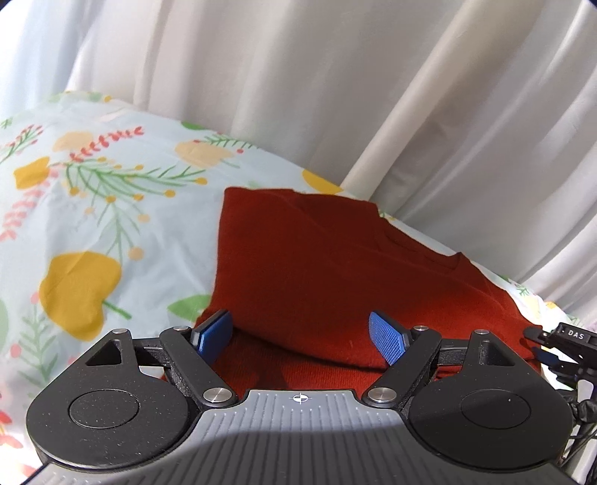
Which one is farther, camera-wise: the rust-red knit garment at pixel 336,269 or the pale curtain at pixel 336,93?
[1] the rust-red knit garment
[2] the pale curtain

2

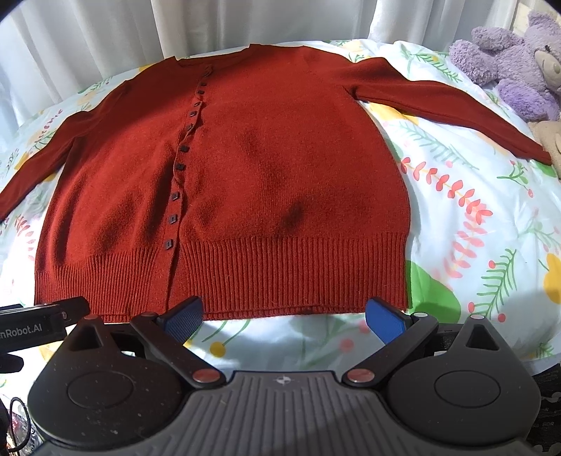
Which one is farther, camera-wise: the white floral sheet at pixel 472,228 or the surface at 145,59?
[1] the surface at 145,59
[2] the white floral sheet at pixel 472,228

1

